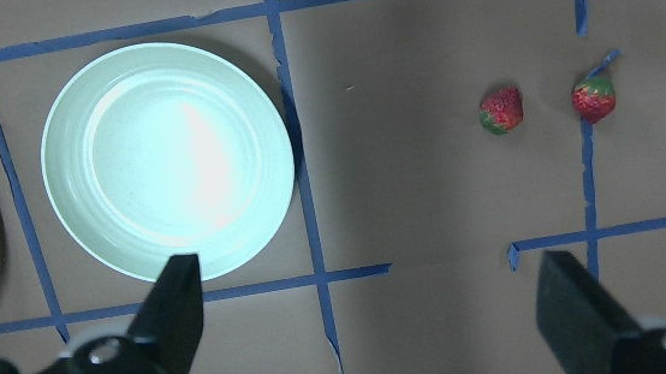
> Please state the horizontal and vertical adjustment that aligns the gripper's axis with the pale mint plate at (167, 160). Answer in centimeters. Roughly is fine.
It's 15cm to the left and 5cm down.
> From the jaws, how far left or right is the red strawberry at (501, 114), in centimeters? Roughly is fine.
Best guess: 11cm to the right.
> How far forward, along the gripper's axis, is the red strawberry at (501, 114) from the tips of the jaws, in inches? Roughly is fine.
Close to 11in.
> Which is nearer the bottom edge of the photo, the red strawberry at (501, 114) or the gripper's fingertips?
The gripper's fingertips are closer to the bottom edge than the red strawberry at (501, 114).
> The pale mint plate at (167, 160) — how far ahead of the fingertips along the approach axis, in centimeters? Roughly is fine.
29cm from the fingertips.
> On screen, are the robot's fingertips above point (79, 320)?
Yes.
